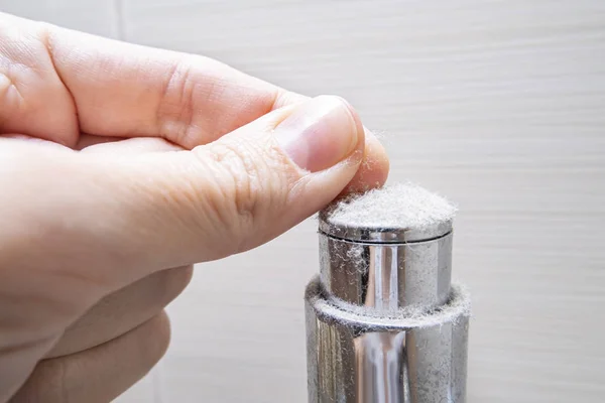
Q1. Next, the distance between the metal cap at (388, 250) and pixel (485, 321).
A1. About 75mm.

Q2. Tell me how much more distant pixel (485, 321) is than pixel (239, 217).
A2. Pixel (485, 321) is farther by 48mm.

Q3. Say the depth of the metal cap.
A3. The depth is 132mm.

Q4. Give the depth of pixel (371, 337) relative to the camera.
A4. The depth is 132mm.

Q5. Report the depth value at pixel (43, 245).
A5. The depth is 126mm.

